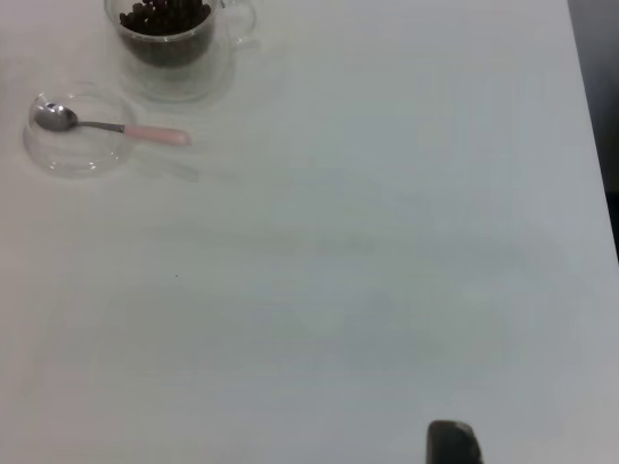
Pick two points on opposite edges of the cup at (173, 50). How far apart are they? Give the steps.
Actual span ≈ 10.3 cm
Opposite edges: (110, 50), (231, 50)
Span in the image = 231 - 110 = 121 px
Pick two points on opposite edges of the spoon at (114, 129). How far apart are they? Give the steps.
Actual span ≈ 12.2 cm
Opposite edges: (36, 113), (186, 145)
Span in the image = sqrt((186 - 36)^2 + (145 - 113)^2) = 153 px
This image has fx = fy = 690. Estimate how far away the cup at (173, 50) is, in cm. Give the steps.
Distance = focal length * actual span / span in the image = 690 * 10.3 / 121 = 58.7 cm
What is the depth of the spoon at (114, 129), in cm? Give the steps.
Distance = focal length * actual span / span in the image = 690 * 12.2 / 153 = 55.0 cm
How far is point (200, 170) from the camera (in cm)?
54.8
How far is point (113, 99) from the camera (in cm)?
57.4
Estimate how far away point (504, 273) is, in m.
0.520
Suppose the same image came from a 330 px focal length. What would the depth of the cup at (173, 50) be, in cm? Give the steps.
Distance = focal length * actual span / span in the image = 330 * 10.3 / 121 = 28.1 cm
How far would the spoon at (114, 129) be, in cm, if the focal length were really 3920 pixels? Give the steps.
Distance = focal length * actual span / span in the image = 3920 * 12.2 / 153 = 312.6 cm
